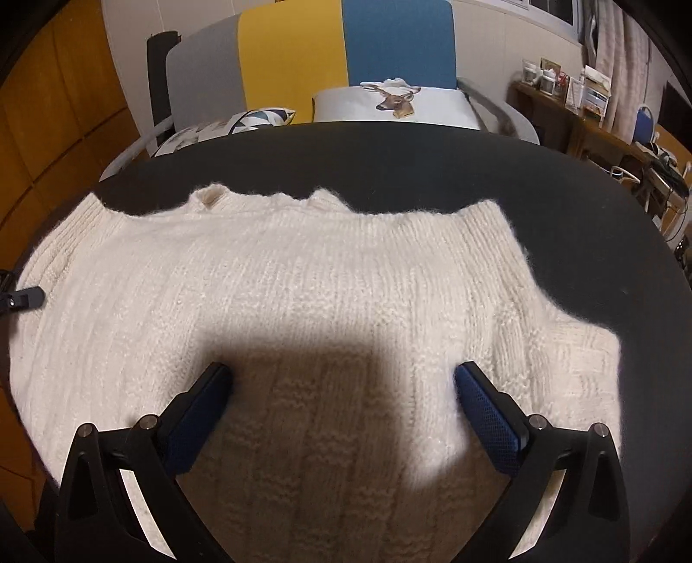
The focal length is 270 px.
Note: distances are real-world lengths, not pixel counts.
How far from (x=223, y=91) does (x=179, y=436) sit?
1.101 metres

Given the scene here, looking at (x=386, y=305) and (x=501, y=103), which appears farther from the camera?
(x=501, y=103)

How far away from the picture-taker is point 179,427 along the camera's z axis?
0.203ft

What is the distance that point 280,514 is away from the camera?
68mm

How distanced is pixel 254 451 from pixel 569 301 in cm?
19.7

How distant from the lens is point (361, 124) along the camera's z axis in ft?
1.038

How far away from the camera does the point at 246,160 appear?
0.280 meters

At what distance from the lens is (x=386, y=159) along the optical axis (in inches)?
9.59

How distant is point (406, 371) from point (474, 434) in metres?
0.039

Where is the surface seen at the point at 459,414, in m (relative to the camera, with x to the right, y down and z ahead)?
(0.046, 0.049, 0.089)

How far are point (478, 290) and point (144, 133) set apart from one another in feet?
6.048

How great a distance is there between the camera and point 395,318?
0.111 metres

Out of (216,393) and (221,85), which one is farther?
(221,85)

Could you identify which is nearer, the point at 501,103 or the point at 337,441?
the point at 337,441

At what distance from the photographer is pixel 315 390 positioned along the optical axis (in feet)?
0.315

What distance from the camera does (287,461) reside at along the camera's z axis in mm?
80

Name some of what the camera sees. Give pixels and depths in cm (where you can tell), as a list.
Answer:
- deer cushion (393, 103): 58.2 cm
- cluttered shelf (575, 98)
- sweater (302, 282): 12.4 cm

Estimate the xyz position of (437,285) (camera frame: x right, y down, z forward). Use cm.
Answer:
(4.5, -0.2, 12.0)
